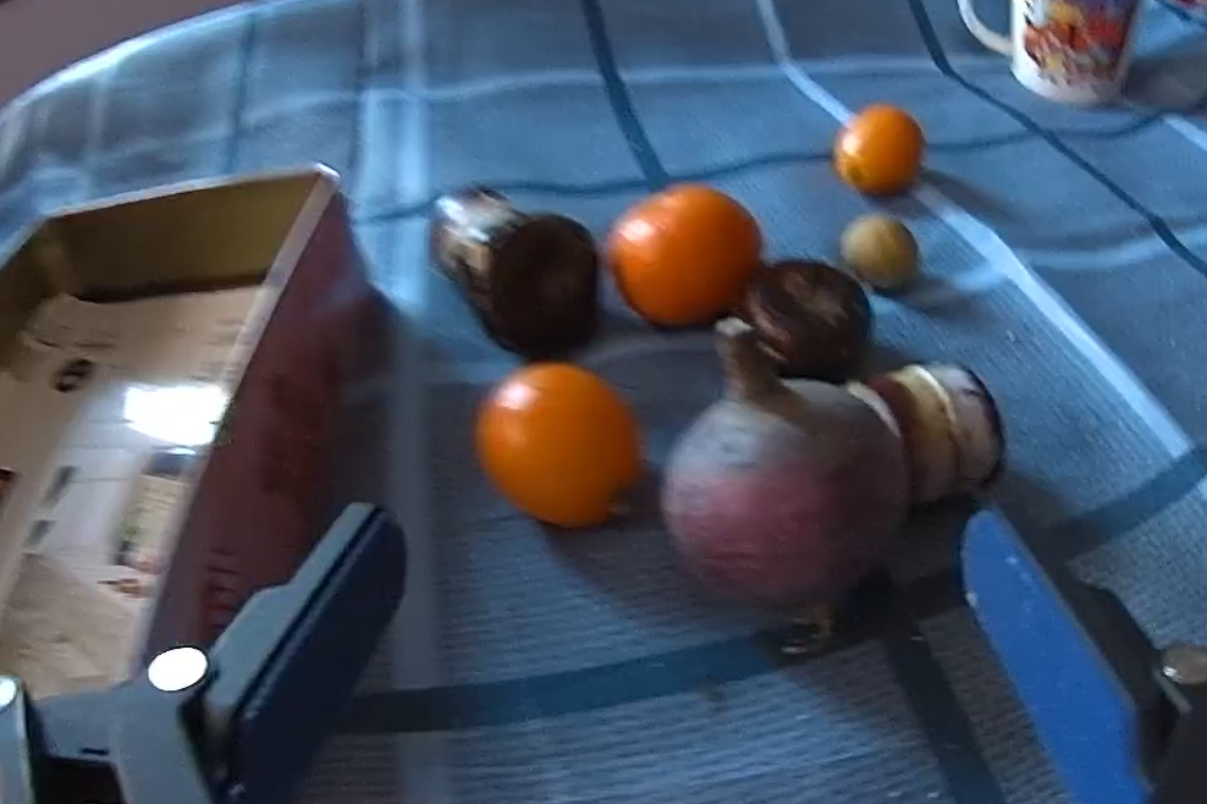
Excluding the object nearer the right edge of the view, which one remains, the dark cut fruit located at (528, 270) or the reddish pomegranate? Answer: The dark cut fruit.
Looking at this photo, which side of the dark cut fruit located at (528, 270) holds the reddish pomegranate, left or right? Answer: Right.
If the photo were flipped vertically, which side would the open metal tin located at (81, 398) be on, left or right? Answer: Left.
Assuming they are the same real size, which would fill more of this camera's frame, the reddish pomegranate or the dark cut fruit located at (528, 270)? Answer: The reddish pomegranate.
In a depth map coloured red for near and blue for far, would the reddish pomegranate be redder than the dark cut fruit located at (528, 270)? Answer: Yes.
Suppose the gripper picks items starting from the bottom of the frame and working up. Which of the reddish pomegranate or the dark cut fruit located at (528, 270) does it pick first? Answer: The reddish pomegranate.
